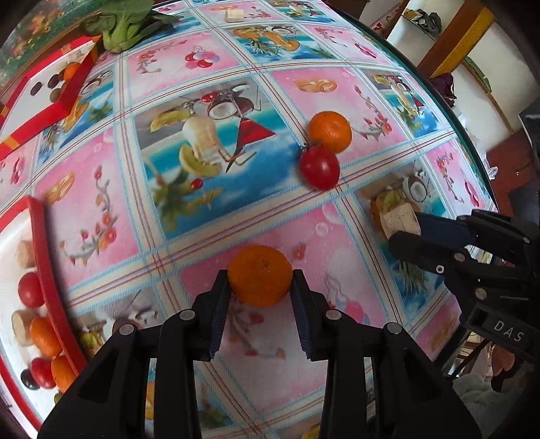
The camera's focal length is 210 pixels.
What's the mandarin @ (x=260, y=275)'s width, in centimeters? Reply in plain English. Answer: The width across the mandarin @ (x=260, y=275) works out to 3.4 cm.
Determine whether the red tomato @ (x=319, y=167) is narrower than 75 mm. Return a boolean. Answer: True
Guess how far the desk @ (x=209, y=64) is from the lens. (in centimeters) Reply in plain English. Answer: The distance between the lens and the desk @ (x=209, y=64) is 17.7 cm.
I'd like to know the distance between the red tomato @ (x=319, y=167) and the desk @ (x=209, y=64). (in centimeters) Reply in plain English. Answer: The Euclidean distance from the red tomato @ (x=319, y=167) to the desk @ (x=209, y=64) measures 17.4 cm.
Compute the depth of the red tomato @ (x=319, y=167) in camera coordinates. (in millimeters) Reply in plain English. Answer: Seen from the camera, the red tomato @ (x=319, y=167) lies at a depth of 130 mm.
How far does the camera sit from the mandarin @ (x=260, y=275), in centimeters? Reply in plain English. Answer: The distance between the lens and the mandarin @ (x=260, y=275) is 10.1 cm.
